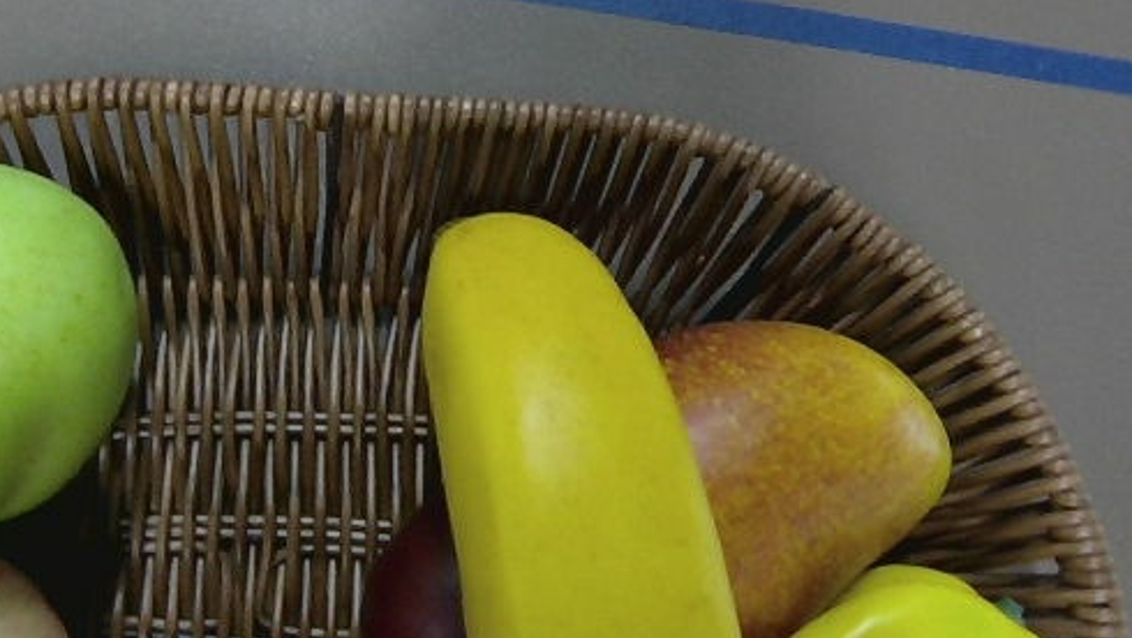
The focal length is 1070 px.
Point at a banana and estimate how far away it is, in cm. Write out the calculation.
Position in the image: (601, 620)
Edge pixels: (450, 524), (702, 490)
Size in the image = sqrt((702 - 450)**2 + (524 - 490)**2) = 254 px
Real size ~ 3.8 cm
Distance = focal length * real size / size in the image = 1070 * 3.8 / 254 = 16.0 cm
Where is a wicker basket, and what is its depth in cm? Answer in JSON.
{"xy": [269, 456], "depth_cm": 24.7}
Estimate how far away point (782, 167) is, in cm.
22.9
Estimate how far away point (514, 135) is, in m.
0.23
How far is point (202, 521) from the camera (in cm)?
24.1
